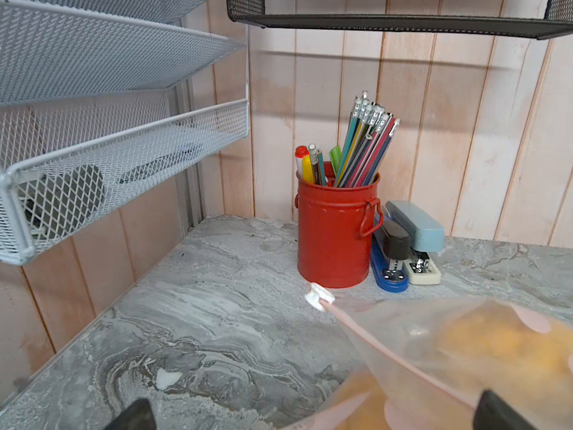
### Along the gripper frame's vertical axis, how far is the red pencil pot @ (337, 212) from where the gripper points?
5.2 centimetres down.

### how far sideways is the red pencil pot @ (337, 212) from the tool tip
2.4 centimetres to the right.

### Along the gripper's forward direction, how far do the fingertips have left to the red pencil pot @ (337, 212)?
23.9 centimetres.

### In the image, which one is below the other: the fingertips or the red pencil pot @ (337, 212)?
The fingertips.

